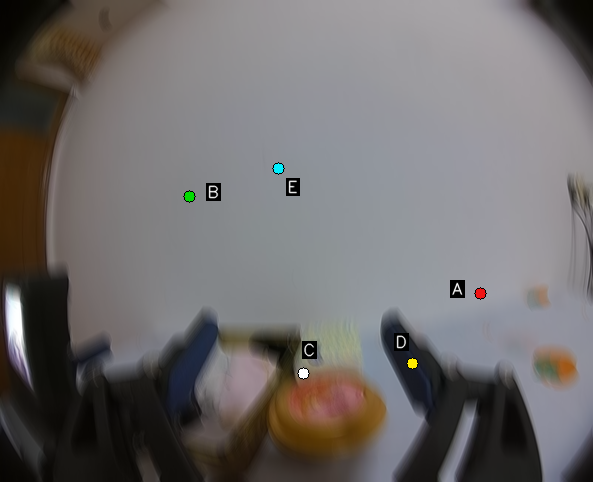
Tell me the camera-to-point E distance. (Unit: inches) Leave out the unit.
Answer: 17.2
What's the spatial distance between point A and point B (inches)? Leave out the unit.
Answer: 27.5
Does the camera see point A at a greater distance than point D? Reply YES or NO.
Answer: YES
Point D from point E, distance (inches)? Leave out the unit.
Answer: 17.0
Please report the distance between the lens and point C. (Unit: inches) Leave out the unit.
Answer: 10.5
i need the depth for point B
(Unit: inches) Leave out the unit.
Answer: 19.0
